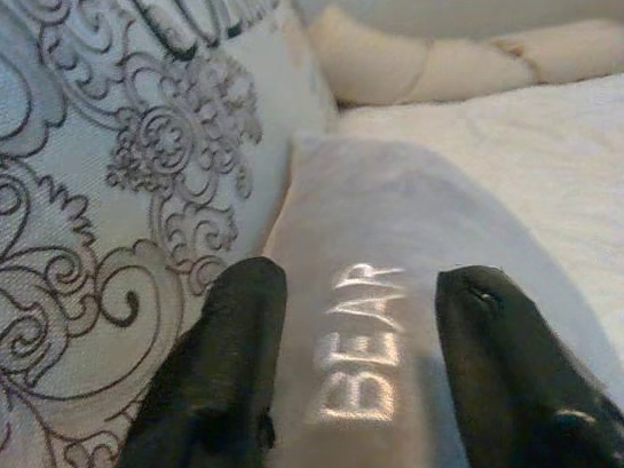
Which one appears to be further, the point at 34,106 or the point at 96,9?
the point at 96,9

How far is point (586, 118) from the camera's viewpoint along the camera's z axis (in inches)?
32.17

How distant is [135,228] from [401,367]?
9.9cm

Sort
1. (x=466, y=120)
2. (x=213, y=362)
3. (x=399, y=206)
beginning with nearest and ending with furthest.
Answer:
(x=213, y=362) → (x=399, y=206) → (x=466, y=120)

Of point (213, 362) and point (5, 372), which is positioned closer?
point (213, 362)

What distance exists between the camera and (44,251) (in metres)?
0.125

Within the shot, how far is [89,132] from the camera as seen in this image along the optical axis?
0.151 m

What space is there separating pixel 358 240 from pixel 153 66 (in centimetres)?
11.5

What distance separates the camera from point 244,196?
0.235m

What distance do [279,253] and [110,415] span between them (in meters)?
0.110

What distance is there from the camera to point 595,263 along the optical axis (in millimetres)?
483

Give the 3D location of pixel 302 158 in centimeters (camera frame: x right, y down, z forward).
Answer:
(-0.6, -5.2, 32.6)

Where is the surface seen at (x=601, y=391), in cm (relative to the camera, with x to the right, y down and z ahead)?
(4.0, 2.2, 6.2)

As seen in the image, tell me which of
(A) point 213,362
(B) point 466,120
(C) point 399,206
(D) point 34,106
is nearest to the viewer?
(A) point 213,362

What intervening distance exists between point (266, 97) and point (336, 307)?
221 mm

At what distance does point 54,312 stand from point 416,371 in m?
0.095

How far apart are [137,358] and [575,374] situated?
12.1 cm

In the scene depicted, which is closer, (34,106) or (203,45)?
(34,106)

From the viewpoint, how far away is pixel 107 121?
16.1cm

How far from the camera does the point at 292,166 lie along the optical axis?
0.325 meters

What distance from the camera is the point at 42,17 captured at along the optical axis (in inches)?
5.94

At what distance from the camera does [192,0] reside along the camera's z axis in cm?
26.8

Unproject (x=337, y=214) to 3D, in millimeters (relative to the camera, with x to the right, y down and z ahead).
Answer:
(14, -10, 248)
